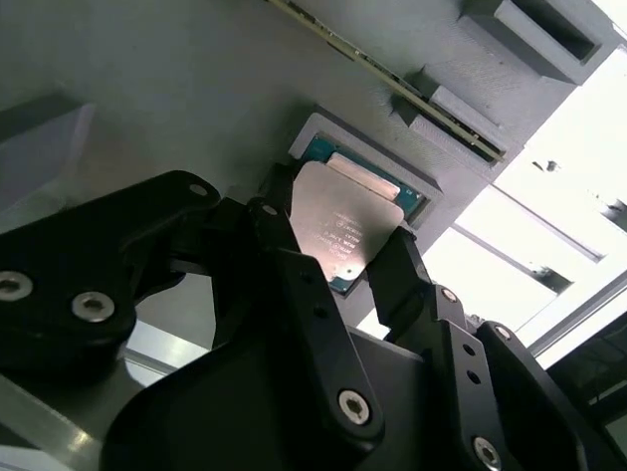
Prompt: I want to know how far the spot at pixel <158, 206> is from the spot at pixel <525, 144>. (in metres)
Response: About 0.139 m

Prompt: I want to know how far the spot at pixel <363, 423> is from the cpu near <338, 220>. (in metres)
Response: About 0.091 m

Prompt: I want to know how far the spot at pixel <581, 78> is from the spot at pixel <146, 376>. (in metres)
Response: About 0.237 m

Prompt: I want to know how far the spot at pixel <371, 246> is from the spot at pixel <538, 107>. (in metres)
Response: About 0.077 m

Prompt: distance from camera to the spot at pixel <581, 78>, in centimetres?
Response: About 11.1 cm

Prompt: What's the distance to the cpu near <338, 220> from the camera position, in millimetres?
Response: About 144 mm

